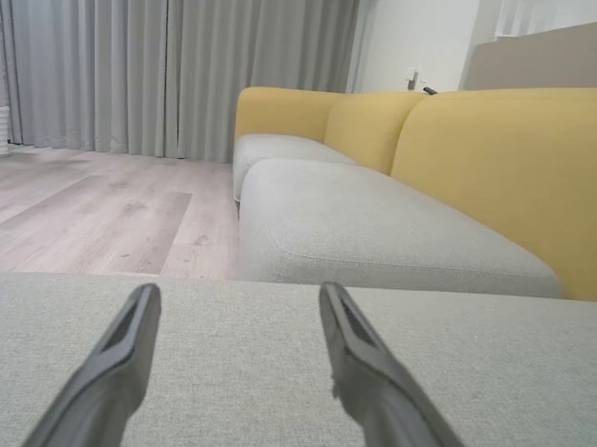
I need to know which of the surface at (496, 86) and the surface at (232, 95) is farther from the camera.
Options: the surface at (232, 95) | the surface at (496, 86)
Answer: the surface at (232, 95)
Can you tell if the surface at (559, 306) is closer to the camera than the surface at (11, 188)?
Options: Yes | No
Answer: Yes
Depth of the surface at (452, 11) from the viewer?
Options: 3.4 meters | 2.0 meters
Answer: 2.0 meters
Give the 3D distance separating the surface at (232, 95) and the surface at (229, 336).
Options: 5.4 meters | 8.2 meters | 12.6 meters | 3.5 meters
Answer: 3.5 meters
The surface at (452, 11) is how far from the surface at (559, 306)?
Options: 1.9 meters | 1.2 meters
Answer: 1.9 meters
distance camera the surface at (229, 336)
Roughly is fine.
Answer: 0.3 meters
